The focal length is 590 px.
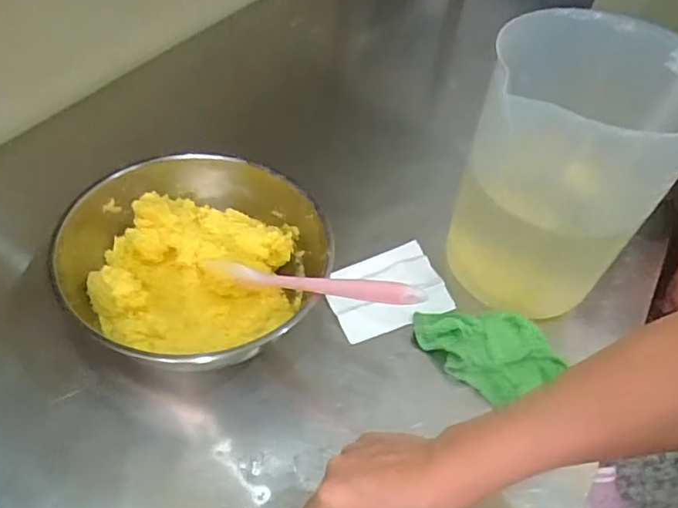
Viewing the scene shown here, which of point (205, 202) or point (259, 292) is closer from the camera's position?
point (259, 292)

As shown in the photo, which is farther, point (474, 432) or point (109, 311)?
point (109, 311)

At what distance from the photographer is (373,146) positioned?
5.271ft

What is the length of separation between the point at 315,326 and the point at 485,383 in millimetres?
177

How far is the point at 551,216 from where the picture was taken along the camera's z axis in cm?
58.9

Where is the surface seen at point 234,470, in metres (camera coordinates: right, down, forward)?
(-0.093, 0.191, 0.515)

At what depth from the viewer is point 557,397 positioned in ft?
1.197

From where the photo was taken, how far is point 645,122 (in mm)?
607

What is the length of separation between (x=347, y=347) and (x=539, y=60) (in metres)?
0.337

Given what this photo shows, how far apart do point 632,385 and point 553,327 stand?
350mm

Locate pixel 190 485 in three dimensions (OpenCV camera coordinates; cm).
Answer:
(-12.9, 20.1, 50.3)

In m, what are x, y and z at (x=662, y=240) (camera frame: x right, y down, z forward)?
(0.396, -0.016, 0.752)

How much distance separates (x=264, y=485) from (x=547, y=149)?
1.321ft

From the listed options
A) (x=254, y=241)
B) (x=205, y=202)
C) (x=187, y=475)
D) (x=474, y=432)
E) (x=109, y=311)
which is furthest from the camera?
(x=205, y=202)

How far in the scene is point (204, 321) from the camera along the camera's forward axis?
56.8cm

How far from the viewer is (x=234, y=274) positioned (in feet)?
1.928

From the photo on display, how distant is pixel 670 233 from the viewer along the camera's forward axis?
2.456 ft

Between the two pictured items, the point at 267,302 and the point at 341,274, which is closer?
the point at 267,302

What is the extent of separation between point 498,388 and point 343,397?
0.504 feet

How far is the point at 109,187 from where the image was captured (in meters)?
0.620

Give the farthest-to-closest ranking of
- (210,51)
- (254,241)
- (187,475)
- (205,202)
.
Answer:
1. (210,51)
2. (205,202)
3. (254,241)
4. (187,475)

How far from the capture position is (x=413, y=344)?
2.043ft

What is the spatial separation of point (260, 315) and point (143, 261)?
151 millimetres
